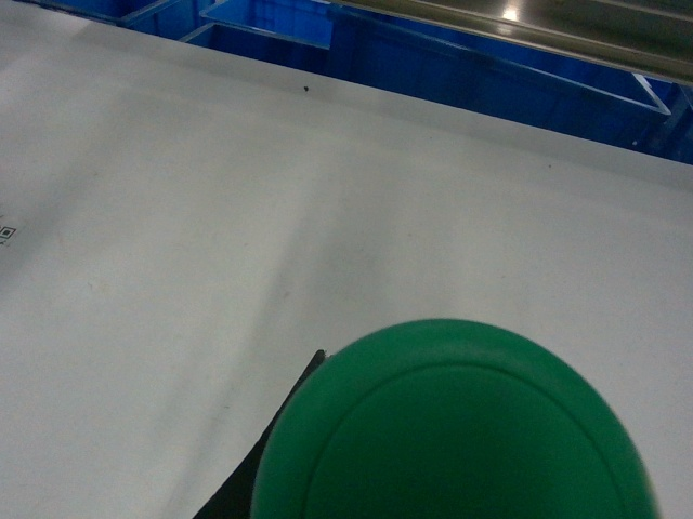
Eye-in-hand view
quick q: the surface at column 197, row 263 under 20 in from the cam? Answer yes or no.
Yes.
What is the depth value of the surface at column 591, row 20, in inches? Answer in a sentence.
In this image, the depth of the surface at column 591, row 20 is roughly 10.9 in.
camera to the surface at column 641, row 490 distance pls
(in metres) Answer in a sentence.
The camera sees the surface at column 641, row 490 at a depth of 0.062 m.
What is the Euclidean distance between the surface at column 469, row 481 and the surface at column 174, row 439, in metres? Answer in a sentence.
Going straight from the surface at column 469, row 481 to the surface at column 174, row 439 covers 0.177 m.
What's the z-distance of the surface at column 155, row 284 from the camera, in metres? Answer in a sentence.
The surface at column 155, row 284 has a depth from the camera of 0.245 m.
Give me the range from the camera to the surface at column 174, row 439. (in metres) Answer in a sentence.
The distance between the lens and the surface at column 174, row 439 is 0.200 m.
